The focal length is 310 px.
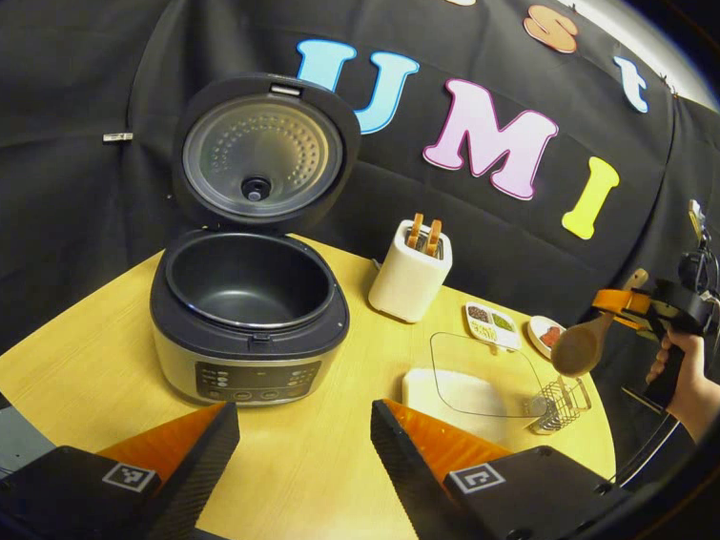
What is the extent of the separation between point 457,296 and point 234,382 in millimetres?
677

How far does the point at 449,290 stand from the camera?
2.733ft

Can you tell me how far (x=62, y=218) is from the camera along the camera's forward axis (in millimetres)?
535

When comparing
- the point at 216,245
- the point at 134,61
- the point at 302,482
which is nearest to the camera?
the point at 302,482

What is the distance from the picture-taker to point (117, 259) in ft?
2.671

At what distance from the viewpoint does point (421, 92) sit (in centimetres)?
66.4

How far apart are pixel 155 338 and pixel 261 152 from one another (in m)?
0.286

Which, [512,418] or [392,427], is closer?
[392,427]

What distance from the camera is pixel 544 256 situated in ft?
2.768

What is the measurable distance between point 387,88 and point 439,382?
30.30 inches

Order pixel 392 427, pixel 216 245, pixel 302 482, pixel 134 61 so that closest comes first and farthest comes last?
pixel 392 427, pixel 302 482, pixel 216 245, pixel 134 61

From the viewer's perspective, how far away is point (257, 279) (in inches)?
17.69

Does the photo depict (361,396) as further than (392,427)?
Yes

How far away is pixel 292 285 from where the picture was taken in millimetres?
444

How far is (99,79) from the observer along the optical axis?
1.419 feet

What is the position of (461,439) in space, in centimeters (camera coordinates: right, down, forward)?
(4.6, 7.9, 10.4)

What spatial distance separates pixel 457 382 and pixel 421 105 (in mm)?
727

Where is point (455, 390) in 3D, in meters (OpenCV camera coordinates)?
(0.166, 0.223, 0.454)

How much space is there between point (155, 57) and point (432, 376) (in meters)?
1.191

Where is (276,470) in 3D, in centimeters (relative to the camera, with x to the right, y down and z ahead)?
(-8.3, 26.7, 27.2)

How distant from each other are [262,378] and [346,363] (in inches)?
8.66

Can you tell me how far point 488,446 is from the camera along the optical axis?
9.6cm

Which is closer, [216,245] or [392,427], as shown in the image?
[392,427]
